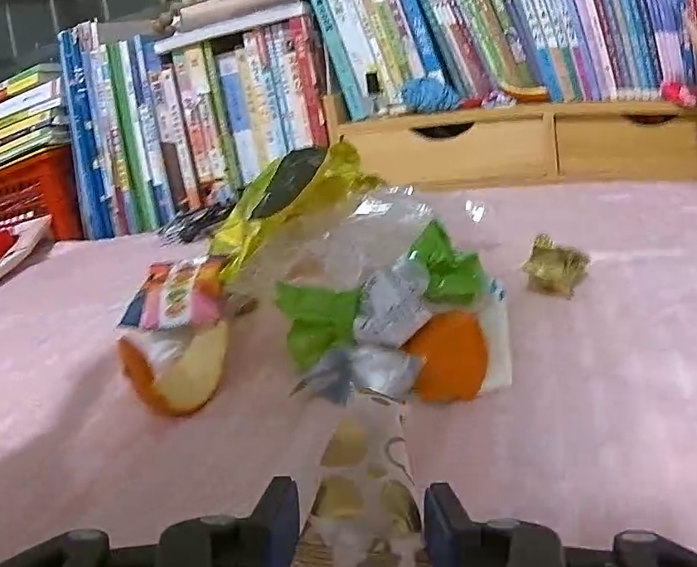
Operator: Depth-wise, the surface at (364, 424) or the surface at (593, 494): which comes first?
A: the surface at (364, 424)
B: the surface at (593, 494)
Robot: A
Operator: How far from the camera would you say the surface at (152, 413) is?
A: 31.5 cm
B: 19.3 cm
C: 51.3 cm
Robot: A
Operator: distance from camera to the surface at (353, 234)?
A: 152.4 cm
B: 96.9 cm
C: 39.2 cm
D: 61.6 cm
Robot: C
Operator: Depth to the surface at (266, 339), please.
A: 37.7 cm
B: 7.0 cm
C: 12.2 cm
D: 21.5 cm
Robot: A
Operator: From the camera's viewpoint, is the surface at (694, 71) closer in than the surface at (660, 459)?
A: Yes
B: No
Robot: B
